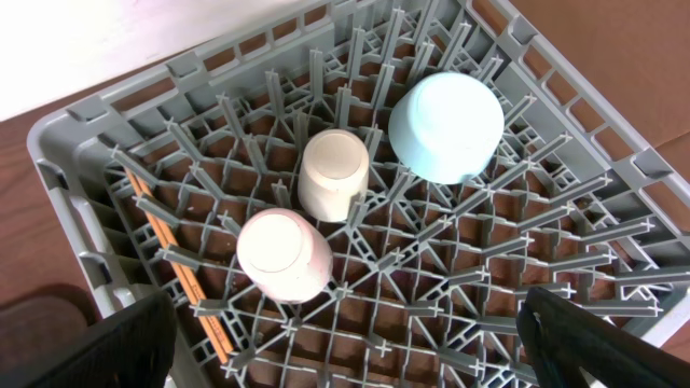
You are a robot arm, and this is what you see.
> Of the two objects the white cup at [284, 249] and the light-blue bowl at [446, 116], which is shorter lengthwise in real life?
white cup
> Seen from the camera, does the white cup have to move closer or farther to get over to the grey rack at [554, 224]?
farther
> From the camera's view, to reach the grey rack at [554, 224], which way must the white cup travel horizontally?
right
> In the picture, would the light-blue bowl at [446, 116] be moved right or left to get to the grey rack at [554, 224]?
right
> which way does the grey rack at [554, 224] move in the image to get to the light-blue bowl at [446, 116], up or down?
up
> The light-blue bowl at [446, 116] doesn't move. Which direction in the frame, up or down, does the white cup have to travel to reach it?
up
